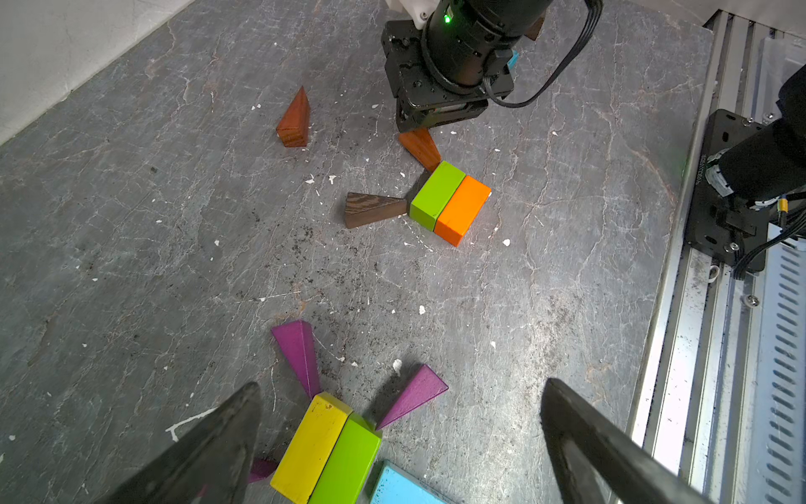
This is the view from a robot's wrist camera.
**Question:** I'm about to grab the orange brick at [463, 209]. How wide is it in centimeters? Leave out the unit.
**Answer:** 3

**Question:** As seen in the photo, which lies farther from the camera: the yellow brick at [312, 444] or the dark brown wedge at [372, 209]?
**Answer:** dark brown wedge

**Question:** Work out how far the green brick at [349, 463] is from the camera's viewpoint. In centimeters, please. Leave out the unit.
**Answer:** 20

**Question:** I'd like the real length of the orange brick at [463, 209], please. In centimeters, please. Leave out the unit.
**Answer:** 7

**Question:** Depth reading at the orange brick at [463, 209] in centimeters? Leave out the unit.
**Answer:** 28

